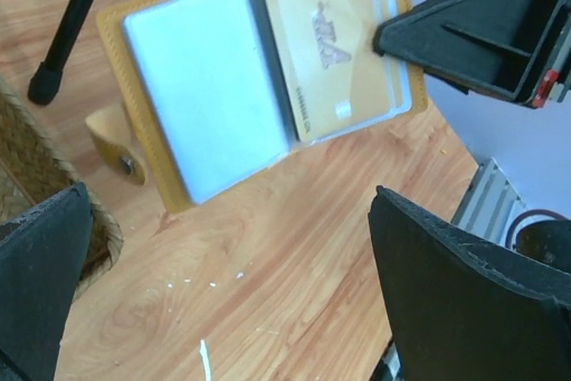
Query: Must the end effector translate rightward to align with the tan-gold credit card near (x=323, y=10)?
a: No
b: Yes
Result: b
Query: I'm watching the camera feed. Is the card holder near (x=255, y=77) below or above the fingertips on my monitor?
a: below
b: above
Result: b
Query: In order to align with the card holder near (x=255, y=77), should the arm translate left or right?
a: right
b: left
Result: a
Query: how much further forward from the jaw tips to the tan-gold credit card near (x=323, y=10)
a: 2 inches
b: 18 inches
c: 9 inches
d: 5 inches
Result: d
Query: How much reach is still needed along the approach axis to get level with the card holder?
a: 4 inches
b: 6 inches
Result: a
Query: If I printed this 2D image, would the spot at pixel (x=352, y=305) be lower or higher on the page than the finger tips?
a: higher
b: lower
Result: b
